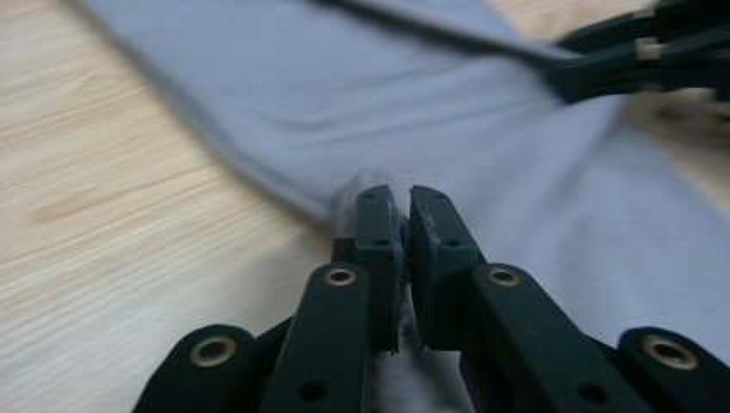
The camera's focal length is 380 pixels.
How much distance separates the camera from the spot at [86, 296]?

about 4.7 in

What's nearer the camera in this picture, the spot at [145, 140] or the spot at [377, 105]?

the spot at [145, 140]

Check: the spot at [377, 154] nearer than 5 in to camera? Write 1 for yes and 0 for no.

0

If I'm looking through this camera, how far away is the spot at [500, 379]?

about 2.5 in

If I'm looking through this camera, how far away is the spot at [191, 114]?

about 6.5 in

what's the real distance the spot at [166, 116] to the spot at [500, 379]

about 6.4 in

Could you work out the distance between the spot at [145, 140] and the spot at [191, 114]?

about 0.9 in

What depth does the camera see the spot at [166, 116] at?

about 6.4 in

